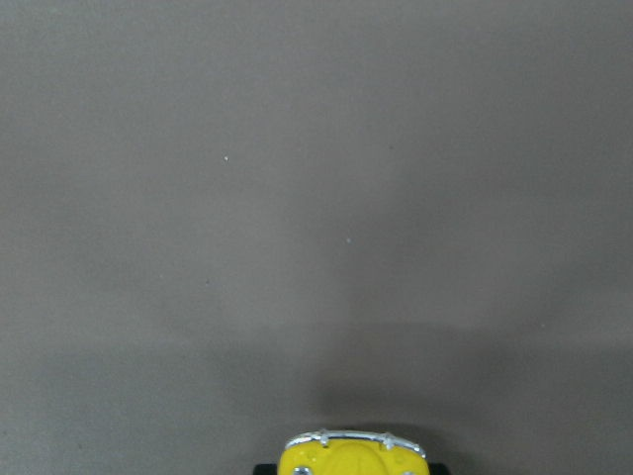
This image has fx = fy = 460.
depth to the spot at pixel (x=130, y=89): 145 mm
the spot at pixel (x=558, y=243) camera range: 157 mm
the spot at pixel (x=377, y=196) ↔ the spot at pixel (x=481, y=339) distance: 64 mm
the spot at pixel (x=65, y=180) distance from viewpoint: 151 mm
camera depth of the spot at pixel (x=481, y=339): 164 mm
Euclidean distance the spot at pixel (x=558, y=243) to the spot at pixel (x=65, y=180): 167 mm
